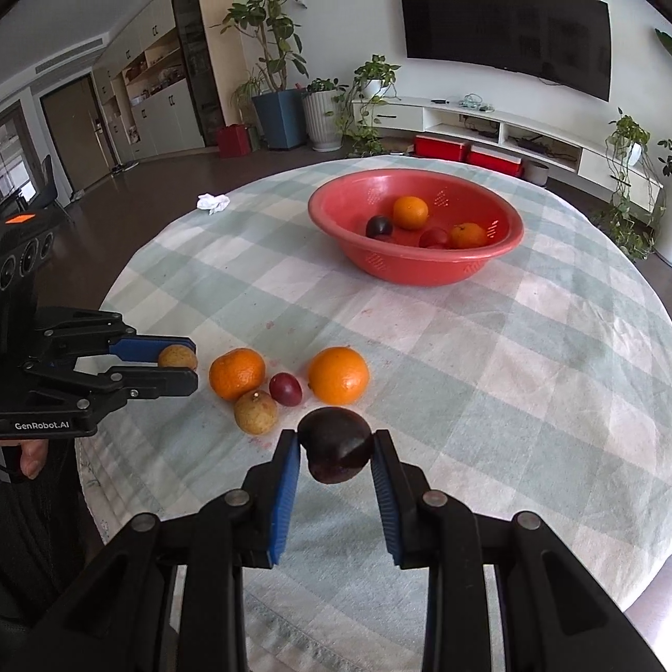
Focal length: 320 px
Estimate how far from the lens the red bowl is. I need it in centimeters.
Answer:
19.5 cm.
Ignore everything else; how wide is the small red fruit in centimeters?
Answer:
1.9 cm.
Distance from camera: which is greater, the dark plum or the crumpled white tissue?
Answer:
The crumpled white tissue.
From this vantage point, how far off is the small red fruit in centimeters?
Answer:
18.9 cm.
